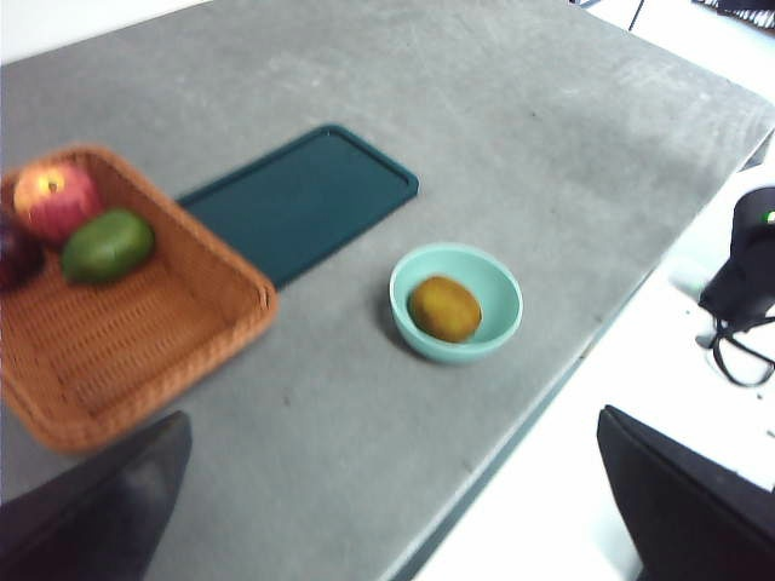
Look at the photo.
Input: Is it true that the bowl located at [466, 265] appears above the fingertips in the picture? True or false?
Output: True.
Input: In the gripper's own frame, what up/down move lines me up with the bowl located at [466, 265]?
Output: Go 3.7 in down.
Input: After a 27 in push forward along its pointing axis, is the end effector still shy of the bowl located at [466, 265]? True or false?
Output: False
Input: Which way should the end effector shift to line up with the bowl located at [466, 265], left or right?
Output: Looks like right.
